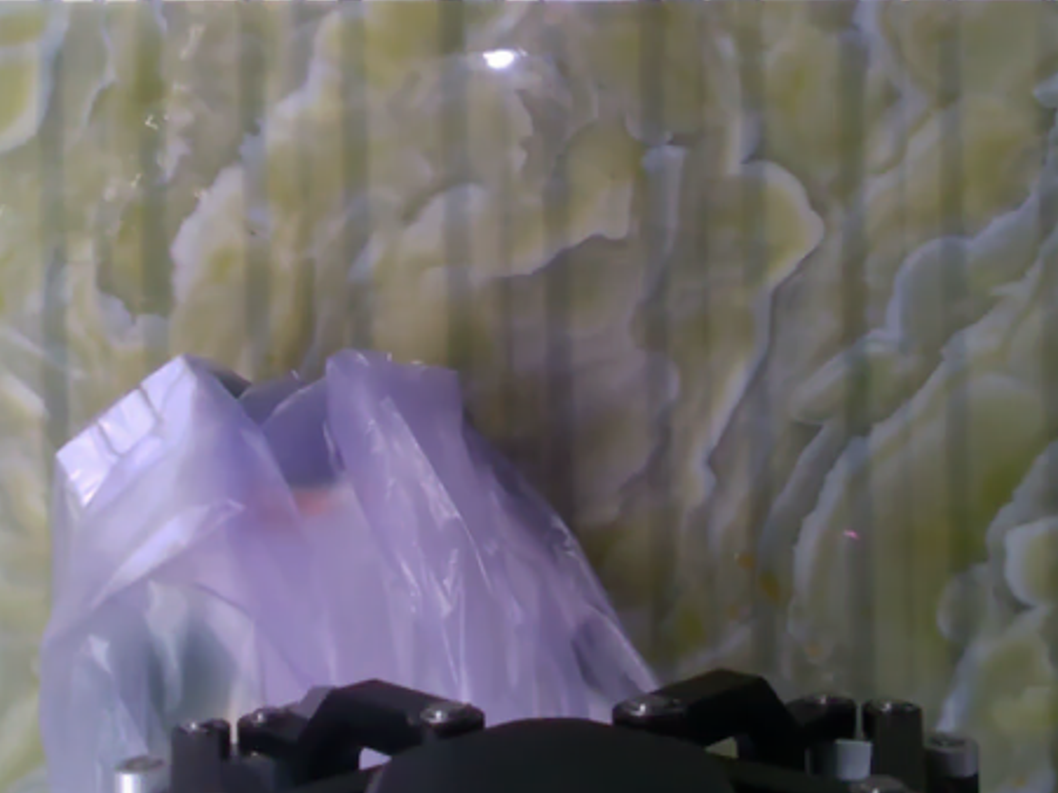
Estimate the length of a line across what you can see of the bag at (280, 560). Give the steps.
True size ≈ 16.1 cm
Opposite edges: (55, 606), (547, 507)
Size in pixels = √((547 − 55)² + (606 − 507)²) = 502 px
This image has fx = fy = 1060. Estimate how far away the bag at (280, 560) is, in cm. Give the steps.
Depth = focal length × true size ÷ size in pixels = 1060 × 16.1 ÷ 502 = 34.0 cm
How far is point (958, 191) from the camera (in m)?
0.43
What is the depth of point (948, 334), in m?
0.43
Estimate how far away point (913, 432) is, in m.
0.43
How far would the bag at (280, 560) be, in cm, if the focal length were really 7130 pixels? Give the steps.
Depth = focal length × true size ÷ size in pixels = 7130 × 16.1 ÷ 502 = 228.7 cm
